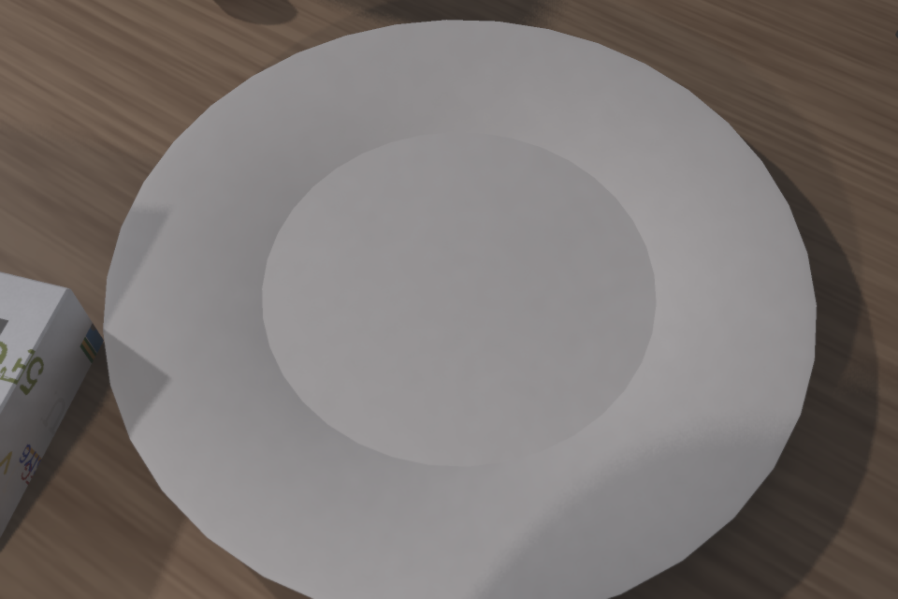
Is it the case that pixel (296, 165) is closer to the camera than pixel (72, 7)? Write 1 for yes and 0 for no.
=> 1
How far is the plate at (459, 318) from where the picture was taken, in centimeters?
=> 32.8 centimetres
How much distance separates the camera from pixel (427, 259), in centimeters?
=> 34.1 centimetres
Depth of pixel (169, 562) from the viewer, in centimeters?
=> 28.9 centimetres
